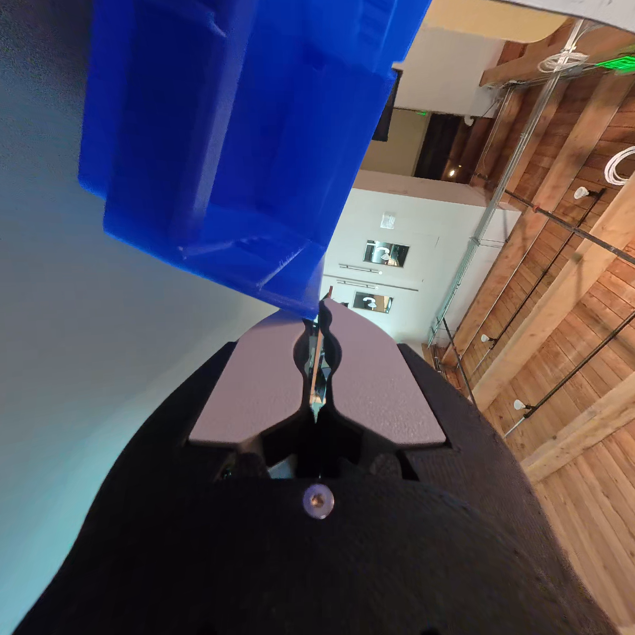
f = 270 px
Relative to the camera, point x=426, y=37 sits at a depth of 499.5 centimeters.
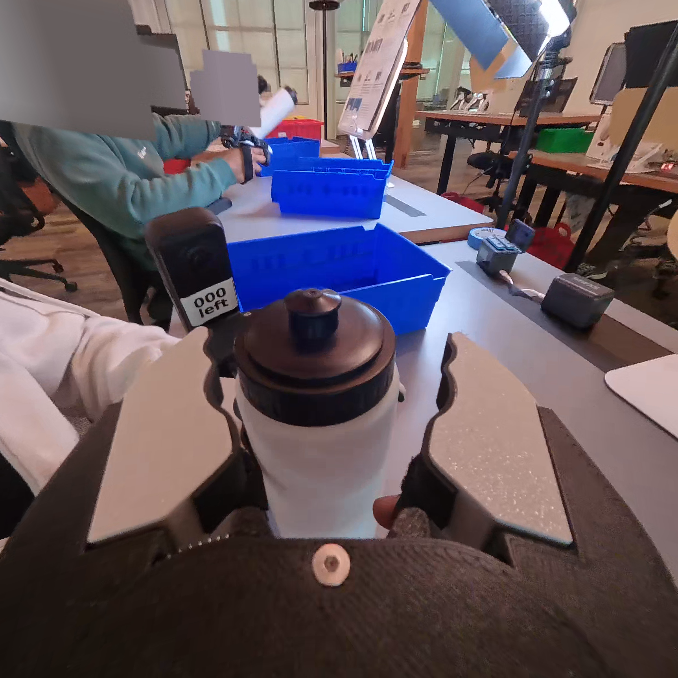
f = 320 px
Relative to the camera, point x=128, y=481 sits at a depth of 6.4 centimeters.
